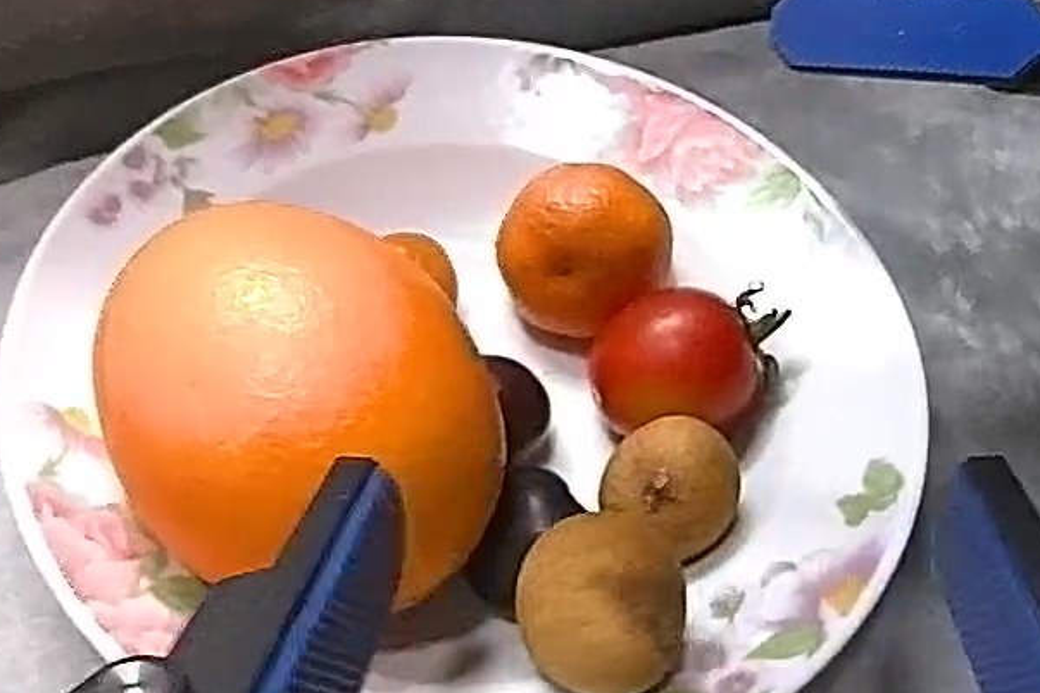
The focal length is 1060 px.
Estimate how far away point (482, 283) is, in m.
0.234
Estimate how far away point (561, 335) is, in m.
0.227
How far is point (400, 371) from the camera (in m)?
0.149
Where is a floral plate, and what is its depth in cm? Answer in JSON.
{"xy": [409, 133], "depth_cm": 24.6}
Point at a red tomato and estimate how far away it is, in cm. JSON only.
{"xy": [676, 350], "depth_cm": 19.9}
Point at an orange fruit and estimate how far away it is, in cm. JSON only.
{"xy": [275, 343], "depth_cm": 14.4}
